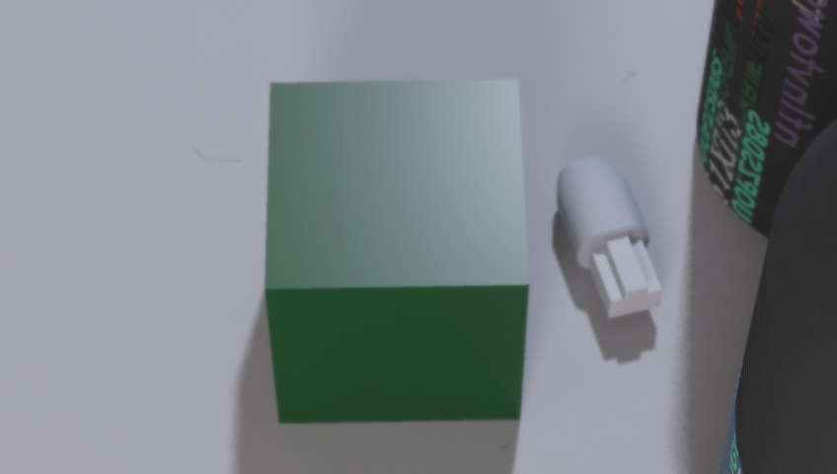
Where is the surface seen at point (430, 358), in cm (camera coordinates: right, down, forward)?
(0.3, 2.5, 46.6)

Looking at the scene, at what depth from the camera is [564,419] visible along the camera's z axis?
487 mm

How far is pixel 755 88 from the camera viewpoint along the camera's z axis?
0.475 metres

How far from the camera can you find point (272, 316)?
0.452 meters

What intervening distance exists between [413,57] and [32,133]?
3.63 inches

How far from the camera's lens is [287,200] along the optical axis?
456mm

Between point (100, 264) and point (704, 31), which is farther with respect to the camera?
point (704, 31)

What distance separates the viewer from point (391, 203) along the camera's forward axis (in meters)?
0.456

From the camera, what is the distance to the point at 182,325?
50.1 cm

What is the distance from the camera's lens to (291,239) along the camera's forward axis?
451mm

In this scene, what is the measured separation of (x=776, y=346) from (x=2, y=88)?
30.1 centimetres

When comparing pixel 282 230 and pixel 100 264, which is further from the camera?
pixel 100 264

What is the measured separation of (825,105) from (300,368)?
0.395 ft

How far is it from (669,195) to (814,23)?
84mm

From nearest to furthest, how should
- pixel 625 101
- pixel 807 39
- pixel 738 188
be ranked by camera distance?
pixel 807 39
pixel 738 188
pixel 625 101

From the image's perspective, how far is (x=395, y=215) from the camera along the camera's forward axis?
454 millimetres

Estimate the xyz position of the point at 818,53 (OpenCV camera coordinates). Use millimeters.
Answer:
(80, -36, 452)
